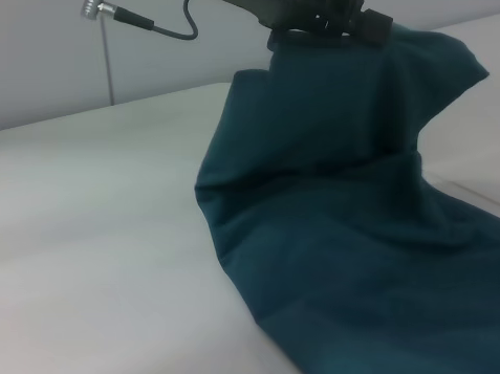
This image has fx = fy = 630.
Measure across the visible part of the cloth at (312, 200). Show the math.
Physical size ≈ 21.4 cm
Opposite edges: (198, 200), (458, 200)
Size in pixels = 458 - 198 = 260 px
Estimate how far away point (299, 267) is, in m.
0.452
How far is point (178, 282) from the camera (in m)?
0.454
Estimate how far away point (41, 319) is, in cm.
43.0
